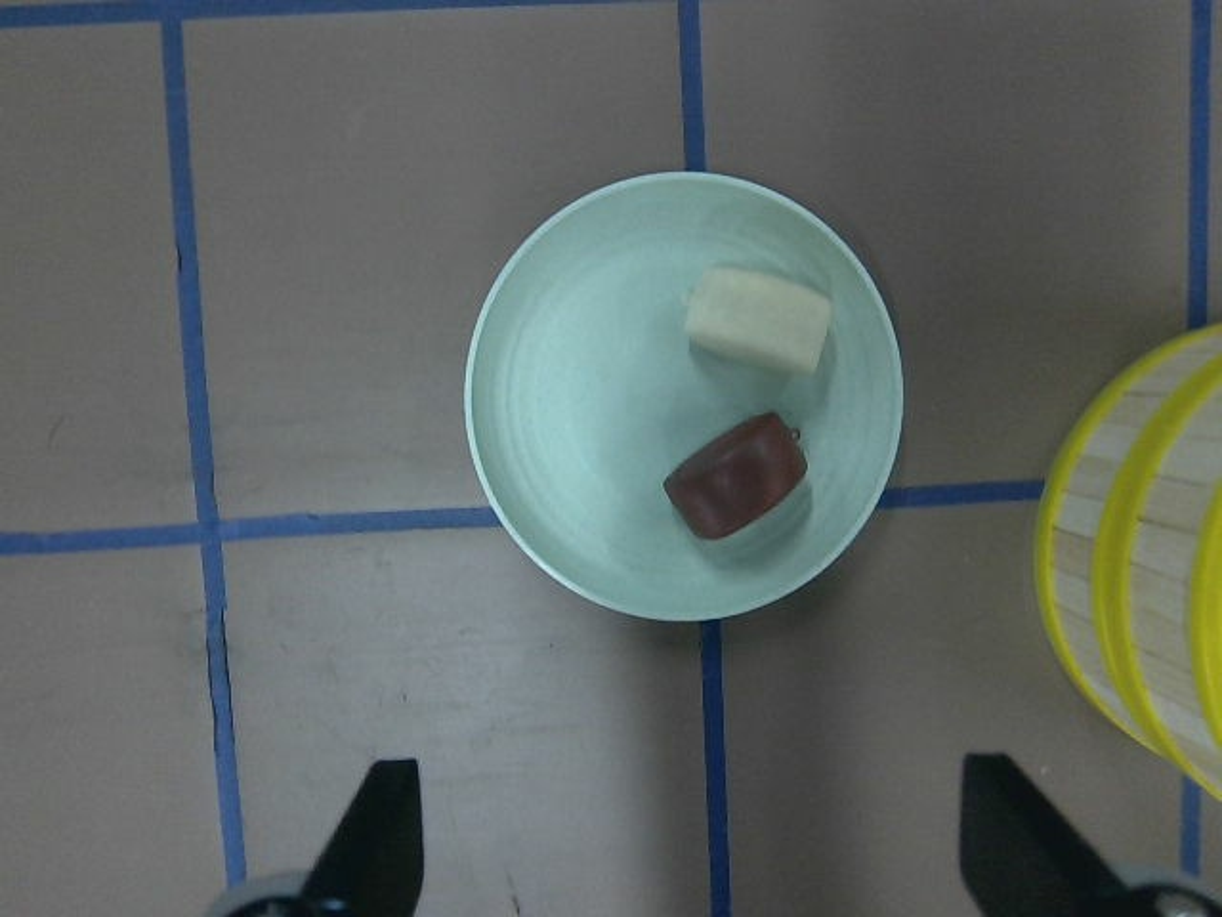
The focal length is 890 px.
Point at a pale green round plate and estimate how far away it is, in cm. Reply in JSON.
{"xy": [592, 396], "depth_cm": 42.2}
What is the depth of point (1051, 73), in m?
0.417
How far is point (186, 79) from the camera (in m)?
0.410
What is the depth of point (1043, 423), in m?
0.432
